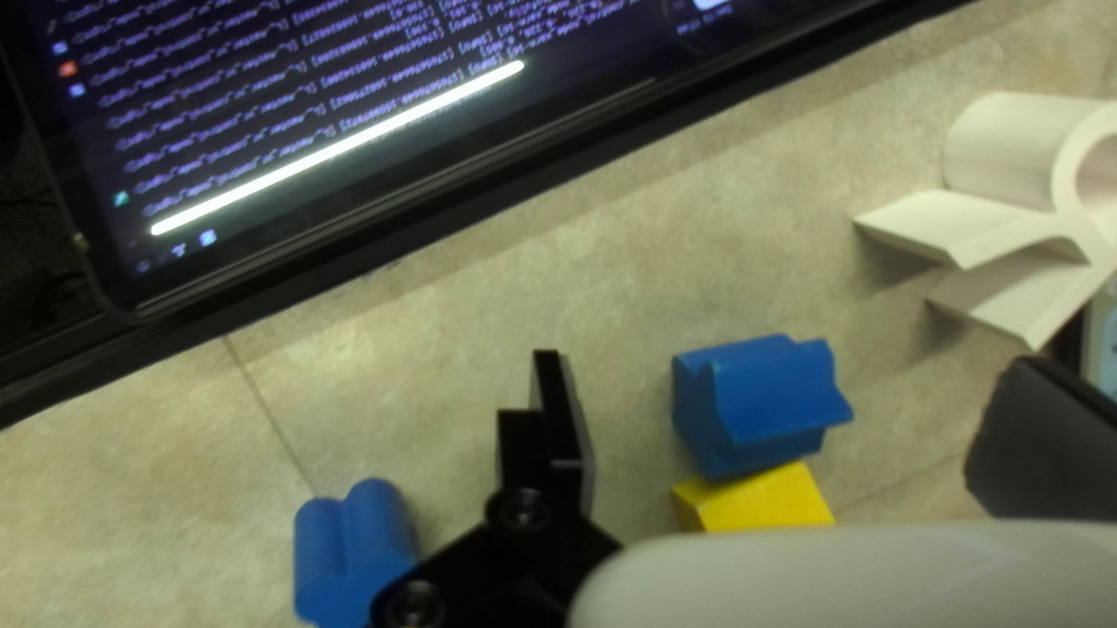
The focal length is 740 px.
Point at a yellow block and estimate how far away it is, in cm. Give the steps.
Pixel: (752, 502)
Endpoints: (673, 501), (820, 492)
Span in the image = sqrt((820 - 673)**2 + (501 - 492)**2) = 147 px
True span ~ 4.8 cm
Distance from the camera = focal length * true span / span in the image = 740 * 4.8 / 147 = 24.2 cm
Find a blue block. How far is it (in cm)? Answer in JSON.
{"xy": [756, 397], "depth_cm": 22.8}
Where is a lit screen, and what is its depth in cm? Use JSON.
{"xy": [347, 121], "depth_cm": 19.6}
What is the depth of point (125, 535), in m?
0.238
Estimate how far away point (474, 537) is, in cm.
10.9
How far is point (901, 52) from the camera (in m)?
0.231
